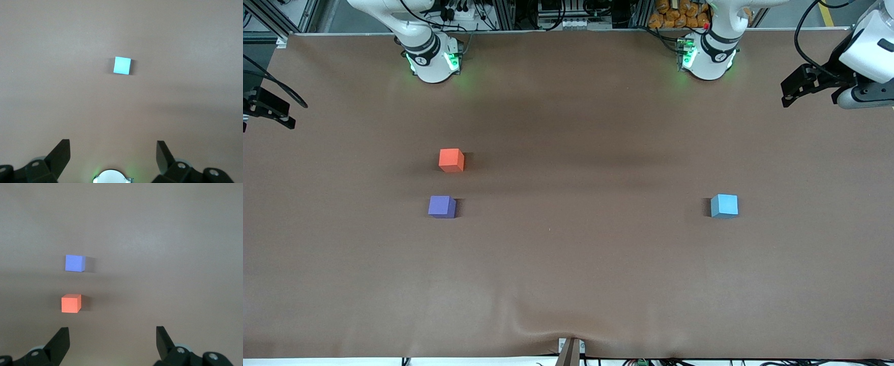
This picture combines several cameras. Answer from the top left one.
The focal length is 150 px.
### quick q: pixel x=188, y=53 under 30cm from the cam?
No

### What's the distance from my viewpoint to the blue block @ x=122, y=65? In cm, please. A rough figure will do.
Approximately 56cm

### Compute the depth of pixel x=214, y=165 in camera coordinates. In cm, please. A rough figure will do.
Approximately 67cm

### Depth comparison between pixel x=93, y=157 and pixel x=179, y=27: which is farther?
Pixel x=93, y=157

